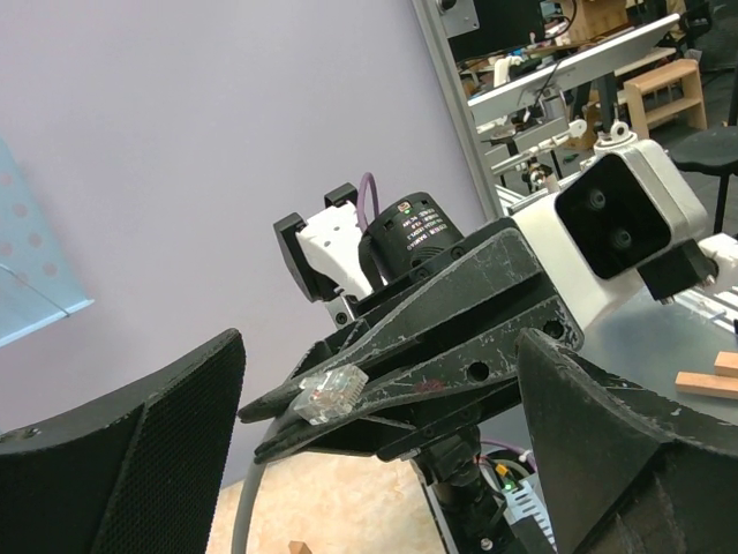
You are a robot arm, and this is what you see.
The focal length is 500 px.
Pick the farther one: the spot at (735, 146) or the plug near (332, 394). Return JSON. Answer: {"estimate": "spot at (735, 146)"}
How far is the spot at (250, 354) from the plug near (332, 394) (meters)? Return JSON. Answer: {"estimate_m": 0.774}
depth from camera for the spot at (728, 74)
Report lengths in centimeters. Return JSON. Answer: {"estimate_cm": 415.7}
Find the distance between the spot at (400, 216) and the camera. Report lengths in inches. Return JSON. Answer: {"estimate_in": 11.9}
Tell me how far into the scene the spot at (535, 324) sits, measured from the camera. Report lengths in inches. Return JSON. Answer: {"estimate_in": 7.2}
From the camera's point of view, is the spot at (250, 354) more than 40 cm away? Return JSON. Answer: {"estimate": true}
